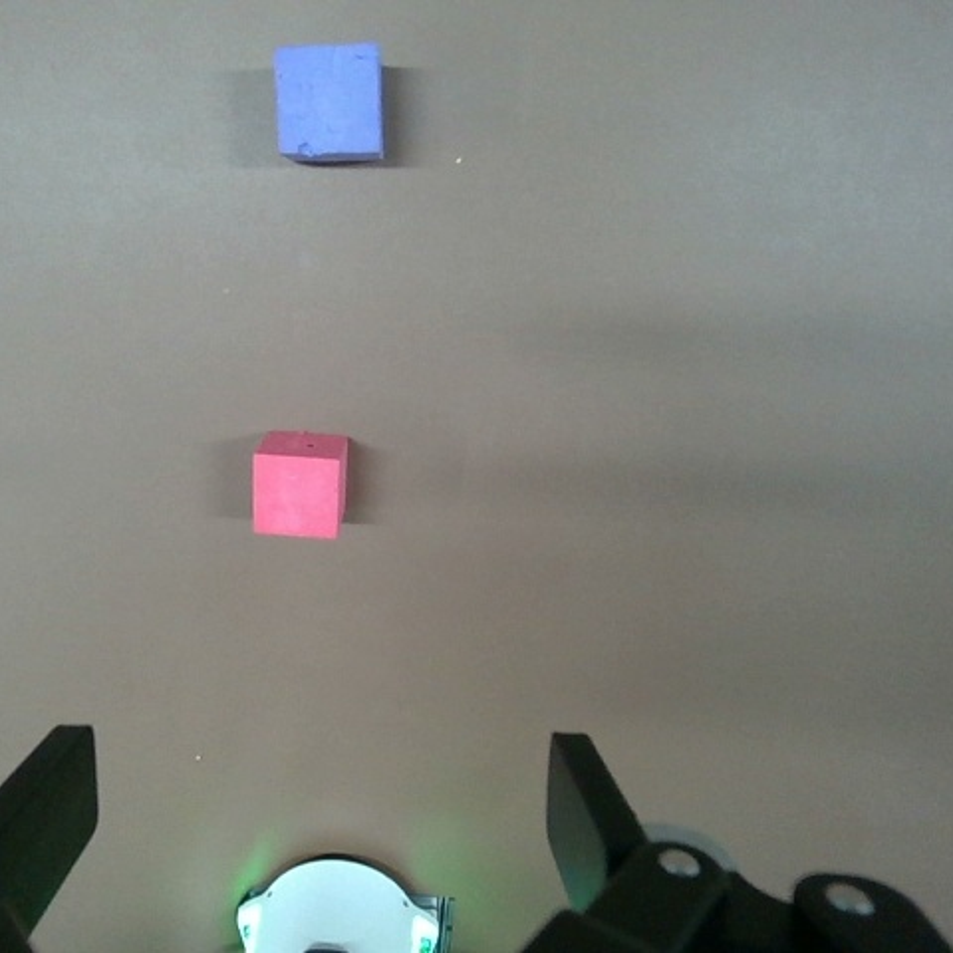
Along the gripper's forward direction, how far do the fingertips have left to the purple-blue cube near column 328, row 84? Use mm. 311 mm or so.
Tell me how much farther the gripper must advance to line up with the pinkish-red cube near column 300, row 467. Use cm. 36.7 cm forward.
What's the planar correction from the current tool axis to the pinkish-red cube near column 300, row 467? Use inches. Aligning the claw with the pinkish-red cube near column 300, row 467 in the tool frame takes 1.5 in to the left and 1.7 in up.
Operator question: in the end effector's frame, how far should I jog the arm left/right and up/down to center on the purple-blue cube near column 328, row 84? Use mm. It's 16 mm to the left and 272 mm up.
